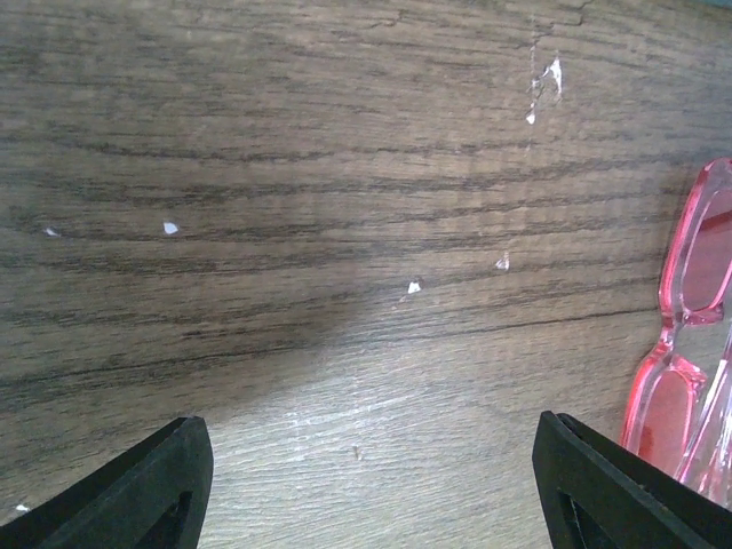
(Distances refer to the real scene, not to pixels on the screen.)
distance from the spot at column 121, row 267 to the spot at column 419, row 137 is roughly 8.6 centimeters
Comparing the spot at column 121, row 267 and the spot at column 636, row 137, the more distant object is the spot at column 636, row 137.
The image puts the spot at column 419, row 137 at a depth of 13.0 centimeters.
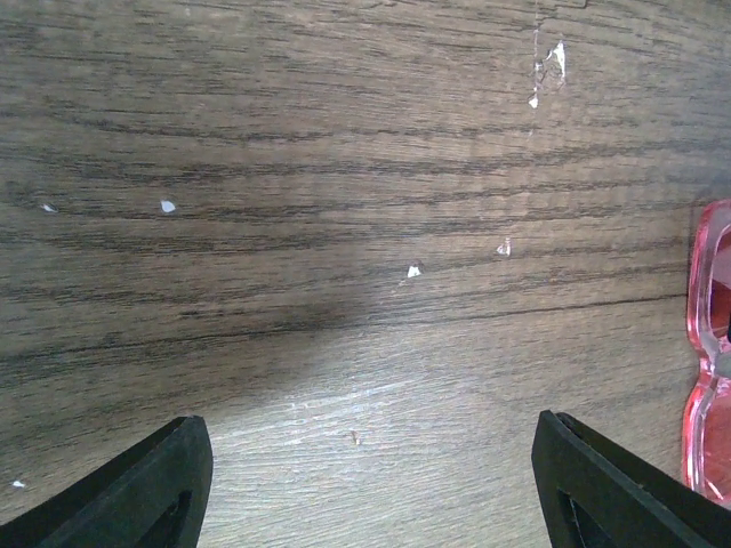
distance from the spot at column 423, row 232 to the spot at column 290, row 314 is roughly 4.6 centimeters
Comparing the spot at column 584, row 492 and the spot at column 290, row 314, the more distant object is the spot at column 290, row 314.
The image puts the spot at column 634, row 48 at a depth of 15.5 centimeters.
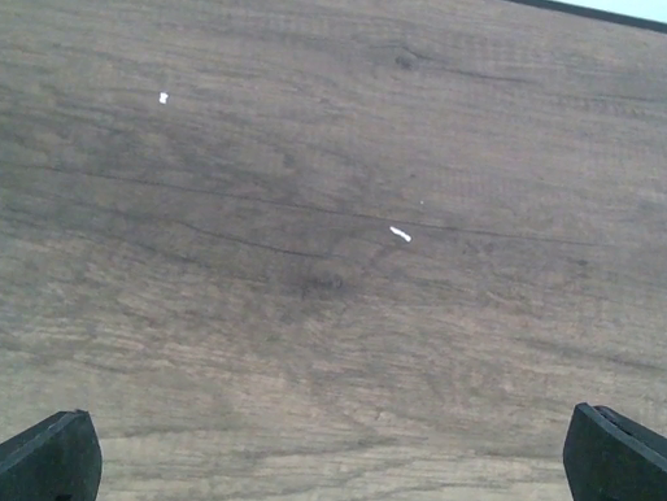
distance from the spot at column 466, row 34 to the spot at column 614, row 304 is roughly 23.6 centimeters
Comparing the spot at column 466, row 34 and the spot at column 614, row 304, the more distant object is the spot at column 466, row 34.
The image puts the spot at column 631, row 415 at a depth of 29.7 centimeters.
